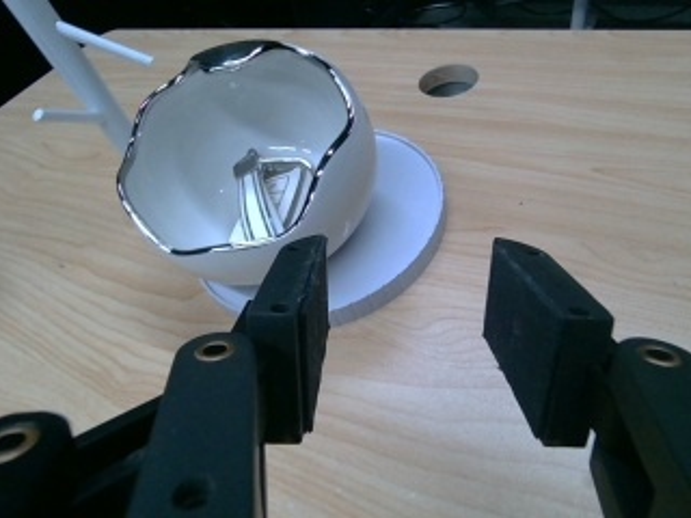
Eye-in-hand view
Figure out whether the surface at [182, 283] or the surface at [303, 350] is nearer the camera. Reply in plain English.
I'd say the surface at [303, 350].
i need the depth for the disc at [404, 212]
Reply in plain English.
About 0.284m.
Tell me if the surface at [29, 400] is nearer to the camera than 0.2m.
no
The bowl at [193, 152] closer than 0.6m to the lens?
yes
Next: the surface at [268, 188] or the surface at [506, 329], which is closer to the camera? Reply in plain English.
The surface at [506, 329] is closest.
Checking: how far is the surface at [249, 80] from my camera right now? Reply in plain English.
0.279m or so.
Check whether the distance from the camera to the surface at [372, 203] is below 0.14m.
no
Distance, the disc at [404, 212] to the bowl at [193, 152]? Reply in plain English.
That's roughly 0.137m.
